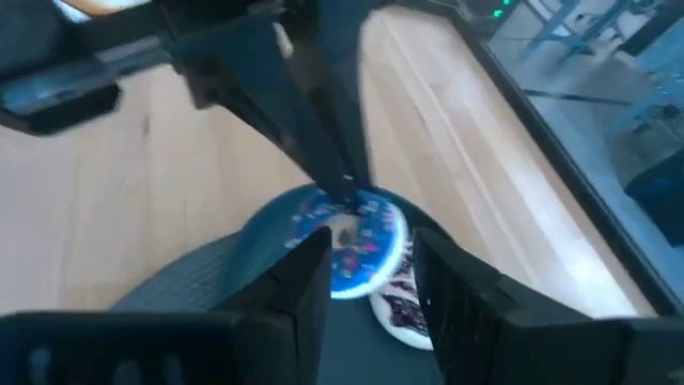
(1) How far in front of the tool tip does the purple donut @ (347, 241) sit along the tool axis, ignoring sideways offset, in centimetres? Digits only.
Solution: 2.1
